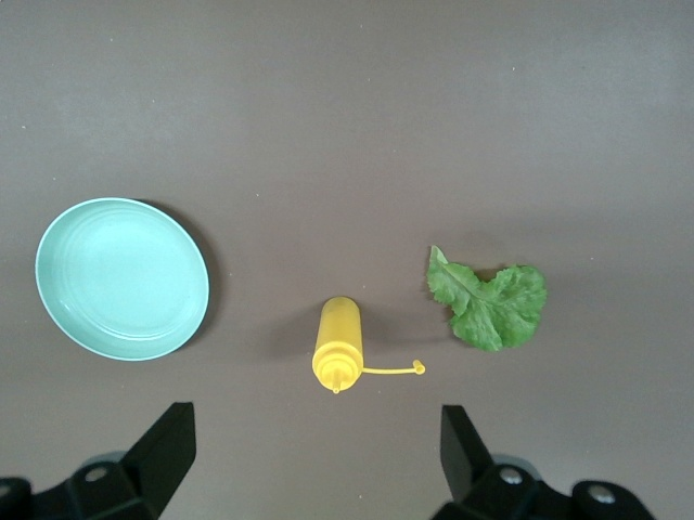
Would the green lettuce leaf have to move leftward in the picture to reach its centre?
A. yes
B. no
A.
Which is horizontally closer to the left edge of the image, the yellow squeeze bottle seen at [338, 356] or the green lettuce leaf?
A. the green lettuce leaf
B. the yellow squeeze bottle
B.
